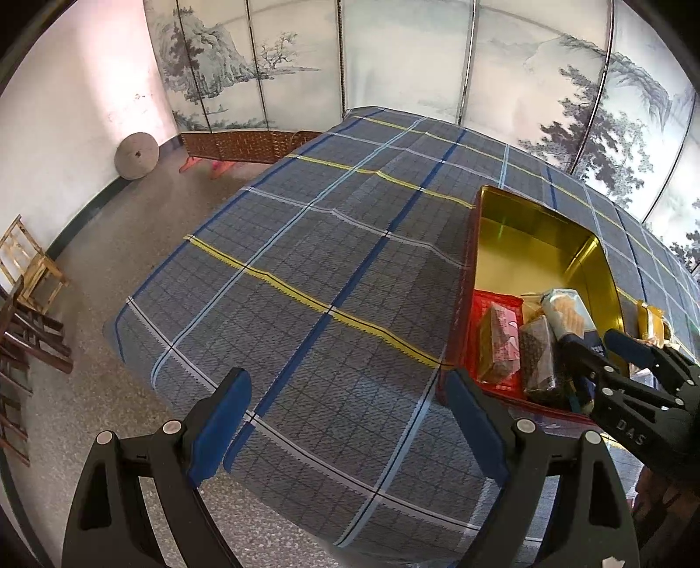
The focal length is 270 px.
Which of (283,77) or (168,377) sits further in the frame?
(283,77)

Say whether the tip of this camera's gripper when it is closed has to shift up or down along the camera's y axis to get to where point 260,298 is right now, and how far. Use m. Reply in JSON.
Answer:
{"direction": "up", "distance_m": 0.033}

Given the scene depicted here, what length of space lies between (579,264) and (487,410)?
1.052 ft

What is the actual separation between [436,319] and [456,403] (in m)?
0.13

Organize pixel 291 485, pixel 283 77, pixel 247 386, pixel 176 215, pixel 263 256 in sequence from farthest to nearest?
pixel 176 215
pixel 283 77
pixel 263 256
pixel 291 485
pixel 247 386

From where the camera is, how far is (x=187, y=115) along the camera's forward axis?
1.30 m

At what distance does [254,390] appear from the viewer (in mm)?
188

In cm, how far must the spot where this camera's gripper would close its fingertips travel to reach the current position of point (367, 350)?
7.7

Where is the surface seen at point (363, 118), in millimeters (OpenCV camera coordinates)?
(31, -391, 494)

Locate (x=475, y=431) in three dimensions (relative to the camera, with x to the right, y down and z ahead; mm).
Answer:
(43, 46, 76)

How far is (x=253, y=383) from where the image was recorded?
7.53 inches

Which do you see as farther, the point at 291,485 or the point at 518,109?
the point at 518,109

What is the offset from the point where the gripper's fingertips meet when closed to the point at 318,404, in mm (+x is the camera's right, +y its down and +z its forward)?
(-22, 42, 51)

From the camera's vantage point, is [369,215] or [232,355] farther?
[369,215]

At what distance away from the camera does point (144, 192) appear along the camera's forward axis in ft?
5.31

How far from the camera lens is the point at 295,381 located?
0.19m

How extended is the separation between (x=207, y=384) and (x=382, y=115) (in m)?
0.61

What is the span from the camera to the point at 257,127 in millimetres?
1243

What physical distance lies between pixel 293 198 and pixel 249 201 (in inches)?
2.42

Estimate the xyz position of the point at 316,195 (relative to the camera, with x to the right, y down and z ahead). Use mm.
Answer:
(-41, -128, 322)

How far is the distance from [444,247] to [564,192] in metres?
0.35

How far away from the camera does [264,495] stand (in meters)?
0.14

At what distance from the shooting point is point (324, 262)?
25.8 centimetres

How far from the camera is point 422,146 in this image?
1.362 ft

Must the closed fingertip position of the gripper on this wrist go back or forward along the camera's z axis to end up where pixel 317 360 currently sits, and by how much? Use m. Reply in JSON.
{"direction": "forward", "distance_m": 0.071}

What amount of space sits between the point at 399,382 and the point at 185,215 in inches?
65.14

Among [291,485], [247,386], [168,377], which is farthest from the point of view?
[168,377]
